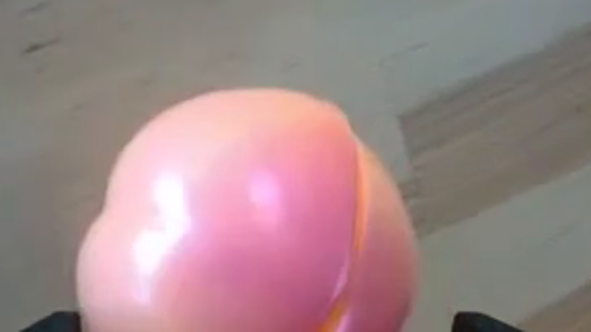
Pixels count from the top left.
Q1. Based on this photo, what's the distance between the surface at (536,48) and the surface at (382,285)?
A1. about 74 mm

Q2. How far from the camera would you say the surface at (117,179) is?
A2. about 105 mm

Q3. Need the closer of the pink-orange peach at (247,267) and the surface at (460,169) to the camera.
A3. the pink-orange peach at (247,267)

Q4. Tell me the distance from the viewpoint to the surface at (187,271).
A4. about 93 mm

